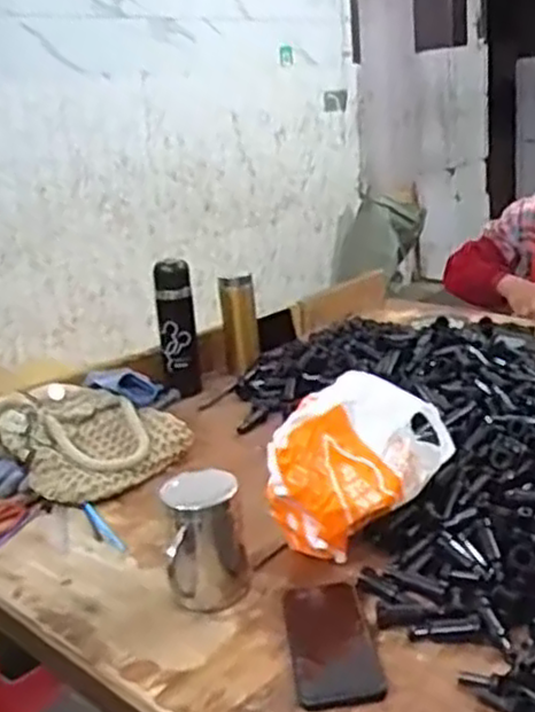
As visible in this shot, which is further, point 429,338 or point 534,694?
point 429,338

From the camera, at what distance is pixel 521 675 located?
2.139 ft

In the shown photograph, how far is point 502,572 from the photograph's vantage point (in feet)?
2.520

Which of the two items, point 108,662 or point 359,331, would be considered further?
point 359,331

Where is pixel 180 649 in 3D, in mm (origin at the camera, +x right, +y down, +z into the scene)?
(-80, 271, 753)

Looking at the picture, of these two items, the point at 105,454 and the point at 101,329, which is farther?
the point at 101,329

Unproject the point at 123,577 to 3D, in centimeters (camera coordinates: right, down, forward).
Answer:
(-15.4, 23.7, 87.3)

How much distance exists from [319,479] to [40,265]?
6.855 ft

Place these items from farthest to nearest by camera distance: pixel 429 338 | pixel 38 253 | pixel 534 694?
pixel 38 253 > pixel 429 338 > pixel 534 694

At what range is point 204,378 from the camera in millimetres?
1402

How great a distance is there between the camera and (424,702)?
0.665m

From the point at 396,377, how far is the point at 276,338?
1.294 feet

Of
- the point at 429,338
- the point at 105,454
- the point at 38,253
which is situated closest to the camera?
the point at 105,454

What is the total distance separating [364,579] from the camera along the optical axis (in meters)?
0.787

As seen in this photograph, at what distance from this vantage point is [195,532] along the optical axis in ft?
2.576

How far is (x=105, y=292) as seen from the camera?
2870 mm

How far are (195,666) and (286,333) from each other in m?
0.892

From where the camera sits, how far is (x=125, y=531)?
953 mm

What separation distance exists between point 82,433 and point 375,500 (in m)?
0.477

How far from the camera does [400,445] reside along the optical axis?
0.847 metres

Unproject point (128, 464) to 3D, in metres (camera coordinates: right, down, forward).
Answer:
(-0.182, 0.143, 1.062)

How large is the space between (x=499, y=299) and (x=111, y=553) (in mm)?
1152

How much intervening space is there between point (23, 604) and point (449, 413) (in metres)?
0.560
